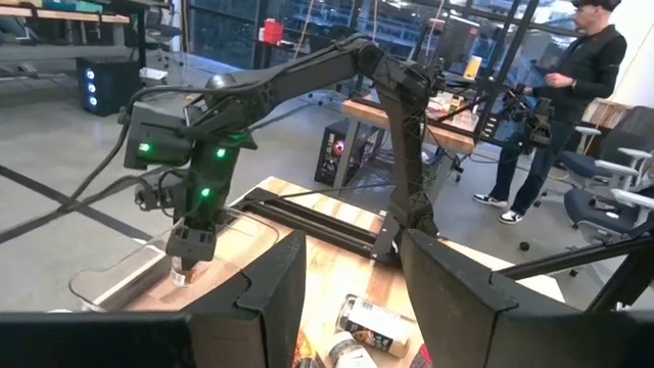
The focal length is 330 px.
- What's the distance between the surface at (x=292, y=168) and the surface at (x=581, y=137)? Report lengths in m. Number only.
= 2.92
- Can you tell how far the surface at (x=581, y=137) is from the camera? Report lengths in m. Number only.
= 3.31
- is the surface at (x=170, y=53) further away than 2 m from cam
= Yes
- Report the depth value at the surface at (x=40, y=184). Report lengths in m. Number only.
= 2.12
